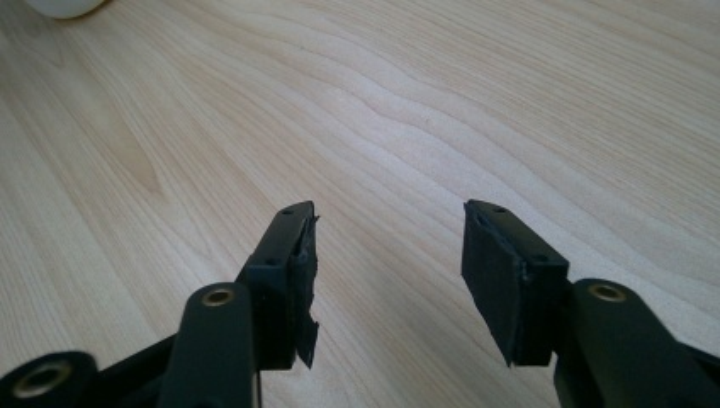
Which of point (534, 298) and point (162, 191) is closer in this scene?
point (534, 298)

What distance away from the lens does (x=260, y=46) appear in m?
0.222

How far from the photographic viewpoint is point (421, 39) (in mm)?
202

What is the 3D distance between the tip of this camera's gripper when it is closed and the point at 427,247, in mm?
49

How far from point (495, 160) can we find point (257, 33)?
16.3 cm

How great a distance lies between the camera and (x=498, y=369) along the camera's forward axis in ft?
0.435

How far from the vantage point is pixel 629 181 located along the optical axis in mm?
152

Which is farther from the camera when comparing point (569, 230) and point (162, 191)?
point (162, 191)

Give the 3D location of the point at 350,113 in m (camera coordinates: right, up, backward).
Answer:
(-0.004, 0.047, -0.190)

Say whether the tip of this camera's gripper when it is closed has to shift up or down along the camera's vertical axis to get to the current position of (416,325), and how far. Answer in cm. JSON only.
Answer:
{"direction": "down", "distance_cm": 4.1}

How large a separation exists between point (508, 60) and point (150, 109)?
20.2 centimetres

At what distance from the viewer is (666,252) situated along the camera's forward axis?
13.9 centimetres

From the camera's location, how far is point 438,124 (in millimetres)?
178

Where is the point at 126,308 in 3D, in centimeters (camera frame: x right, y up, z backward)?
(-10.6, -4.8, -16.7)

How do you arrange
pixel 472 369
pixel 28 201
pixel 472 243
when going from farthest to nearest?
pixel 28 201
pixel 472 369
pixel 472 243

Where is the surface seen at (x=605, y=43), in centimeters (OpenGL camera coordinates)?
(12.2, 7.9, -18.1)

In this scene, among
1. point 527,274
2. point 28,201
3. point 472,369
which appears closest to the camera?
point 527,274

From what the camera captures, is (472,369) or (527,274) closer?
(527,274)

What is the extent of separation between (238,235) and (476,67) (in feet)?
0.475

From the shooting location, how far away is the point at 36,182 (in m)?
0.209

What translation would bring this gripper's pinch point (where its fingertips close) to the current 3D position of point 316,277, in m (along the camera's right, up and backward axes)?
(-0.027, -0.025, -0.045)

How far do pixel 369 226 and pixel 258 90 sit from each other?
0.105 metres

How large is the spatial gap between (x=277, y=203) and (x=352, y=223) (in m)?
0.039

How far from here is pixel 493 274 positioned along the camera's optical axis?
8.3 centimetres

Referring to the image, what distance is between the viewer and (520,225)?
0.084 m

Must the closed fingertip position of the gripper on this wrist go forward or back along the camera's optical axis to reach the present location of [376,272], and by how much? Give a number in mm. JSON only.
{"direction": "forward", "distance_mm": 42}

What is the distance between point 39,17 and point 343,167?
0.916ft
